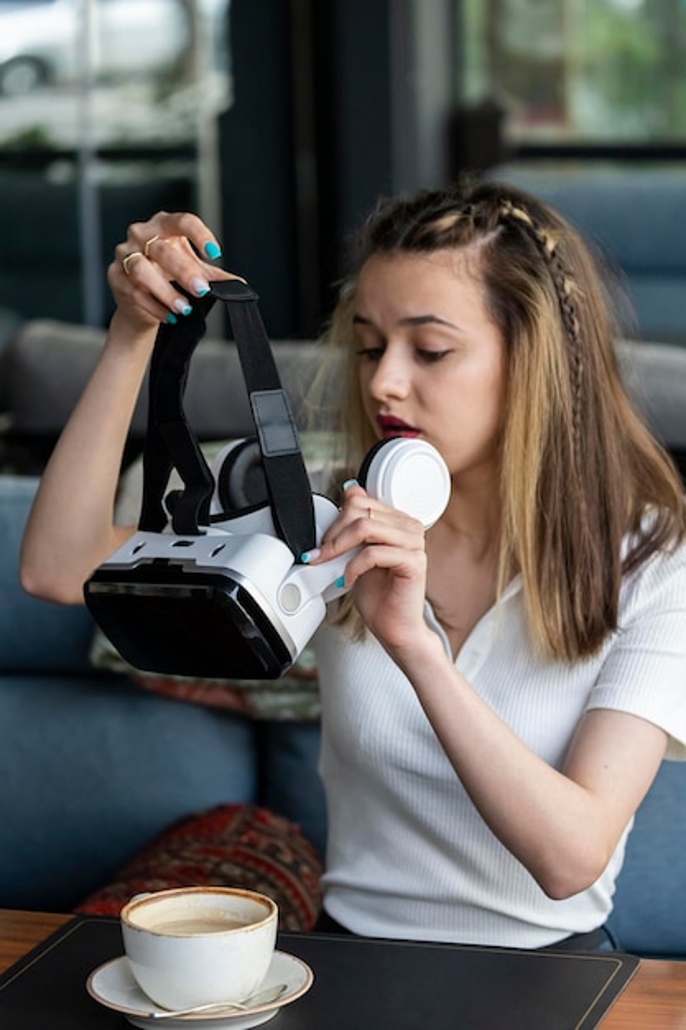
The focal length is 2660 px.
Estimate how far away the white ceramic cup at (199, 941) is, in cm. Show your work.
Edge pixels: (123, 944), (275, 944)
True size across the view ≈ 9.9 cm
Size in pixels = 275 − 123 = 152 px
Distance from the camera = focal length × true size ÷ size in pixels = 2660 × 9.9 ÷ 152 = 173.2 cm
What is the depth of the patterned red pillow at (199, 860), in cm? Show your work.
Edge pixels: (78, 908), (314, 926)
True size across the view ≈ 23.5 cm
Size in pixels = √((314 − 78)² + (926 − 908)²) = 237 px
Distance from the camera = focal length × true size ÷ size in pixels = 2660 × 23.5 ÷ 237 = 263.8 cm
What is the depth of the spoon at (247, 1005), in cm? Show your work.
Edge pixels: (150, 1020), (288, 987)
True size across the view ≈ 9.2 cm
Size in pixels = √((288 − 150)² + (1020 − 987)²) = 142 px
Distance from the camera = focal length × true size ÷ size in pixels = 2660 × 9.2 ÷ 142 = 172.3 cm
